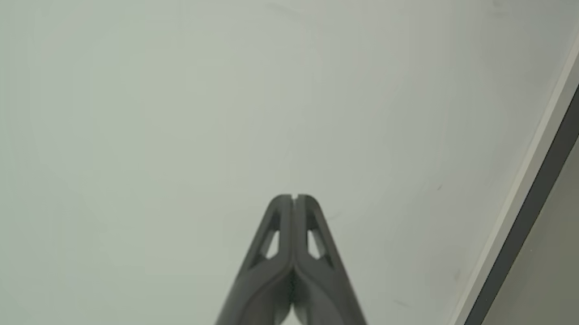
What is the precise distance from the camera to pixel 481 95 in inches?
22.18

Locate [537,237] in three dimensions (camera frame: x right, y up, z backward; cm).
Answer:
(44.0, -13.3, -67.7)

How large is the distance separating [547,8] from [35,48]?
2.205 feet

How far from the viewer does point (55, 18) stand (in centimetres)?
50.2

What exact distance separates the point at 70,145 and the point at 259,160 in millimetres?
278

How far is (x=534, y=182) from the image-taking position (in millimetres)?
623

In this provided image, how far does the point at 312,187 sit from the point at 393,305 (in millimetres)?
323

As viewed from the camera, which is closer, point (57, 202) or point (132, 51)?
point (132, 51)

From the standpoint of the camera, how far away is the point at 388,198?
2.100ft

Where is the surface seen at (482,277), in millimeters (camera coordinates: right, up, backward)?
(363, -219, -722)

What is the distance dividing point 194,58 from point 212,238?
303 millimetres

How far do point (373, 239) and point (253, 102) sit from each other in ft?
1.049

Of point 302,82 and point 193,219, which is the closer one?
point 302,82

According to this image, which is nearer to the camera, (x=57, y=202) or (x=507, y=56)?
(x=507, y=56)

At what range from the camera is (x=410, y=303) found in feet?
2.474

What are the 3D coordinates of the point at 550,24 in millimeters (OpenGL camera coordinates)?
(349, 186, -520)

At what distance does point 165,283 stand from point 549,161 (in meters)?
0.686

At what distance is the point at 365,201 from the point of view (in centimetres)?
64.2

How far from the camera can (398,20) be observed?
0.514 metres

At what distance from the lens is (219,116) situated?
568 mm

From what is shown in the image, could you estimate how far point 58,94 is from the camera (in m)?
0.547
